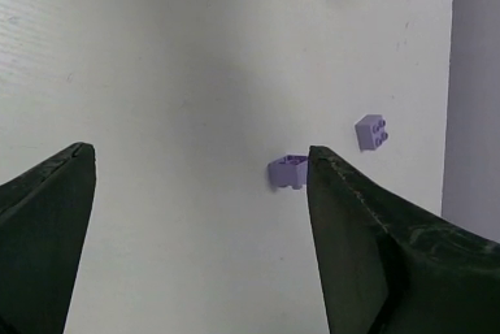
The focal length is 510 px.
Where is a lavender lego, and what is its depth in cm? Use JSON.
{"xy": [373, 135], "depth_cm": 57.7}
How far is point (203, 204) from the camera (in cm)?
40.8
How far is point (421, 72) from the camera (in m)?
0.726
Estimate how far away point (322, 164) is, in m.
0.127
